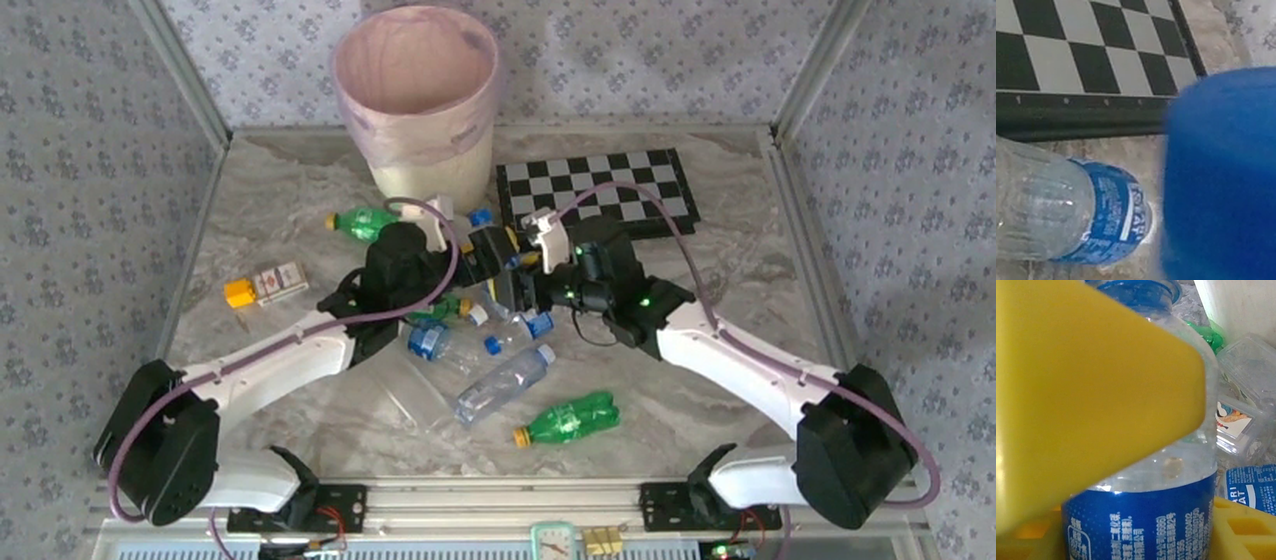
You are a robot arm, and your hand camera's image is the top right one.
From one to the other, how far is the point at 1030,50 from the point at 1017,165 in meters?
0.103

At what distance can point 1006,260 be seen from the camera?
335 mm

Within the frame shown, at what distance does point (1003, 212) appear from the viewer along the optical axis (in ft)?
0.903

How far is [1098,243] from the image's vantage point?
0.325 metres

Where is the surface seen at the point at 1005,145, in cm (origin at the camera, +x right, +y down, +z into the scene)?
(-6.6, 0.3, 29.1)

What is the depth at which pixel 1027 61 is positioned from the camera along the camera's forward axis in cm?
35.4

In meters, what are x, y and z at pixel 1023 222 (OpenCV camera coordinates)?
(-0.056, 0.042, 0.285)

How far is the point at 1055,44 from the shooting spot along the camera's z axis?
0.381m

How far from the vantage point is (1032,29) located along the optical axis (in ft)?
1.213

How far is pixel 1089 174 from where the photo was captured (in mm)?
327

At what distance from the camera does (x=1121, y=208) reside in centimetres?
33.2

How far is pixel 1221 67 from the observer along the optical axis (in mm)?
659

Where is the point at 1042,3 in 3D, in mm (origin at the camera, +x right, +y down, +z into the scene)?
(-64, -93, 388)
